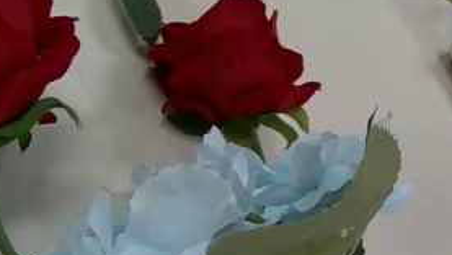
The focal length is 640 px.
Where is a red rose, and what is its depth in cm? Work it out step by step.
Pixel: (232, 59)
Endpoints: (166, 97), (279, 42)
Apparent size = √((279 - 166)² + (97 - 42)²) = 126 px
Physical size ≈ 6.5 cm
Distance from the camera = focal length × physical size / apparent size = 640 × 6.5 / 126 = 33.0 cm
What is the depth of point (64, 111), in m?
0.298
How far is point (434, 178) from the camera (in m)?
0.553
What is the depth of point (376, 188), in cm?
17.3
